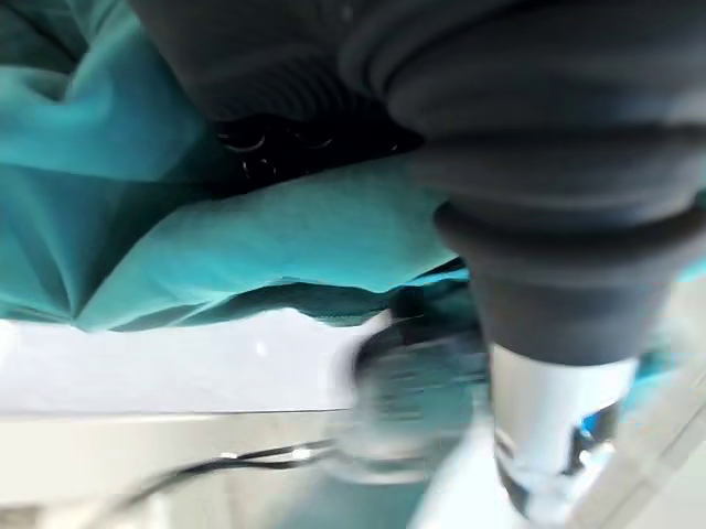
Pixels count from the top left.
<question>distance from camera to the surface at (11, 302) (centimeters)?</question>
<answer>Roughly 10.3 centimeters.</answer>
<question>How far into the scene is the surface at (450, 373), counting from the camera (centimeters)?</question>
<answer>Roughly 15.2 centimeters.</answer>
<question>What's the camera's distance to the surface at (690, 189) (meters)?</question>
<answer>Roughly 0.056 meters.</answer>
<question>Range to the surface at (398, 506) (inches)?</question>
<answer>Roughly 6.0 inches.</answer>
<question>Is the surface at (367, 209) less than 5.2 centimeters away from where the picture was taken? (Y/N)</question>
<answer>N.</answer>
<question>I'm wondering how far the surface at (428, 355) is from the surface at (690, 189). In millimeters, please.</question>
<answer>Roughly 114 millimeters.</answer>
